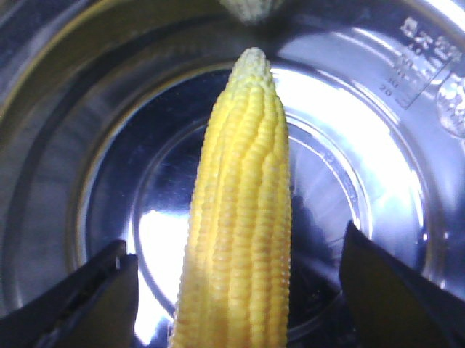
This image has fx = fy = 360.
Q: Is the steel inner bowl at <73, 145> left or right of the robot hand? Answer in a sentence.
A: Relative to the gripper, the steel inner bowl at <73, 145> is on the left.
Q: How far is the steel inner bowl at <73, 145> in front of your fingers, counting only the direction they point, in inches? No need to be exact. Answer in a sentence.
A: The approach depth from the fingertips to the steel inner bowl at <73, 145> is about 3 in.
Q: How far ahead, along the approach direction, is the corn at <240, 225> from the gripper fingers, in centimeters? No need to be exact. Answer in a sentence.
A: Only counting the approach direction, the corn at <240, 225> is forward of the fingertip plane by 4 cm.
